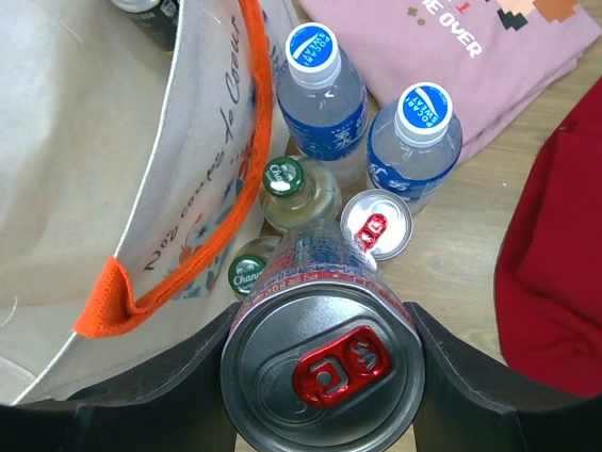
Operator: The green-capped bottle located at x=299, y=192 doesn't move, so does the Red Bull can located at x=323, y=361 have to travel farther from the camera or closer to the camera to get to it? Return JSON.
Robot: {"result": "farther"}
Operator: When the Pocari Sweat bottle located at x=321, y=90 is moved to the green cap located at x=282, y=180, is the motion up or down in the image? Return JSON.
Robot: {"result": "down"}
Operator: Look at the Red Bull can located at x=323, y=361. Is the Pocari Sweat bottle located at x=321, y=90 farther from the camera than that, or closer? Return JSON.
Robot: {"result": "farther"}
Operator: Against the green cap located at x=282, y=180, is the Red Bull can located at x=323, y=361 nearer to or farther from the camera? Reply closer or farther. Return JSON.
Robot: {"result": "closer"}
Operator: To put the Red Bull can located at x=323, y=361 at the Pocari Sweat bottle located at x=321, y=90, which way in the frame must it move? Answer with up or down. Return JSON.
Robot: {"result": "up"}
Operator: Take the Pocari Sweat bottle located at x=321, y=90 as the reference point: in the frame, is the green-capped bottle located at x=299, y=192 up or down from it? Return JSON.
Robot: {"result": "down"}
Operator: Would the robot find the green cap located at x=282, y=180 narrow enough for its fingers, which open to 5 cm? Return JSON.
Robot: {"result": true}
